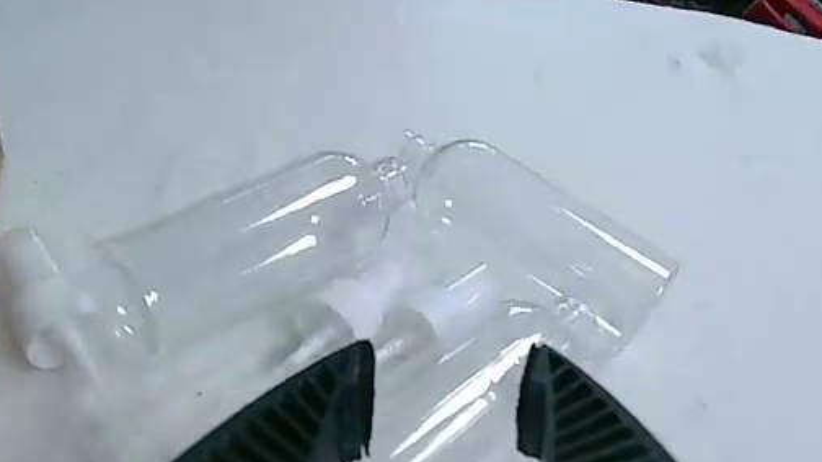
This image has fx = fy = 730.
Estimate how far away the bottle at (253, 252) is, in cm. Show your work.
True size: about 13.5 cm
Endpoints: (10, 313), (387, 220)
Size in pixels = sqrt((387 - 10)^2 + (313 - 220)^2) = 388 px
Distance from the camera = focal length * true size / size in pixels = 730 * 13.5 / 388 = 25.4 cm
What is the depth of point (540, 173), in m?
0.34
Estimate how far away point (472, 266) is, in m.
0.29
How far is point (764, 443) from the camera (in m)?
0.26
